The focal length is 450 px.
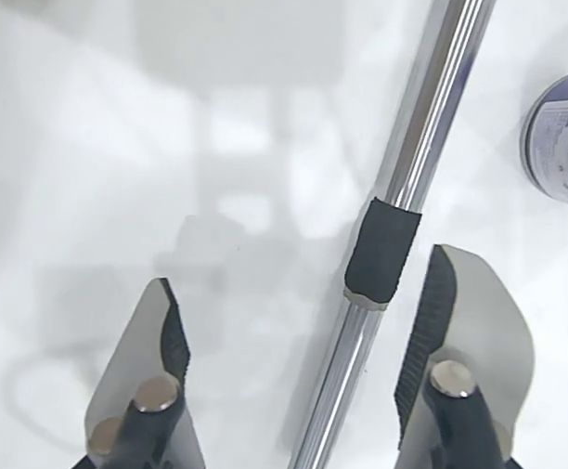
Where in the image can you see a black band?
(383, 252)

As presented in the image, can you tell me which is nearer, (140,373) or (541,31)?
(140,373)

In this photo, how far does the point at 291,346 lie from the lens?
0.598 feet

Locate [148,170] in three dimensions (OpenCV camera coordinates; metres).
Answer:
(-0.050, -0.021, 0.167)

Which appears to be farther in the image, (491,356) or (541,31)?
(541,31)

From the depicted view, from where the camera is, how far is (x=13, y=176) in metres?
0.170

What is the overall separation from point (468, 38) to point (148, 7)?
10.4 centimetres

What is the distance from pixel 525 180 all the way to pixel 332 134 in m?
0.073

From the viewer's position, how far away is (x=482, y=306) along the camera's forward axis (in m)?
0.092

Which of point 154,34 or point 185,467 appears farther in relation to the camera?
point 154,34

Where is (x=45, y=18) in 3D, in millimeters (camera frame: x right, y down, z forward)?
(-80, -71, 155)

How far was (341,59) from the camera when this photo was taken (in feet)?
0.500

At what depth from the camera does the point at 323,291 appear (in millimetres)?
175

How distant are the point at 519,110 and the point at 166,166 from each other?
0.128m

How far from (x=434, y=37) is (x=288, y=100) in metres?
0.054

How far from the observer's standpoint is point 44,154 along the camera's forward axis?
0.549 ft

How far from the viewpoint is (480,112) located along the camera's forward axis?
0.154 meters

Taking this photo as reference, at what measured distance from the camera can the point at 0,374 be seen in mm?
194
